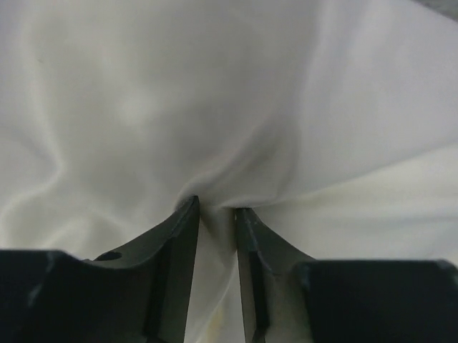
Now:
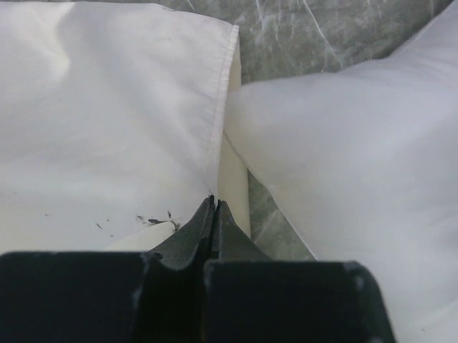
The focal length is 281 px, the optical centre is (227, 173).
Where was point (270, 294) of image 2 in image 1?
on the gripper
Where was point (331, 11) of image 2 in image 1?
out of view
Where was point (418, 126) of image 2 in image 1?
out of view
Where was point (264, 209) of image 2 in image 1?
out of view
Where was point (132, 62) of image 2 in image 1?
out of view
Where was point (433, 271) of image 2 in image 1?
out of view
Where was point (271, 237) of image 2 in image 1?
out of view
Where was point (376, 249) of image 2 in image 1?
out of view
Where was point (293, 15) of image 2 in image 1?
out of view
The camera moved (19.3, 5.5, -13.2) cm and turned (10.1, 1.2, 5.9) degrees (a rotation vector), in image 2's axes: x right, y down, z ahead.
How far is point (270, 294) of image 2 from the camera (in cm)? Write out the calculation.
Same point in image 1: it moves with the camera, so can't triangulate
Depth by eye ≈ 3.1 cm
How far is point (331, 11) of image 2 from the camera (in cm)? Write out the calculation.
Same point in image 1: out of view, so can't triangulate
Depth by eye ≈ 29.9 cm
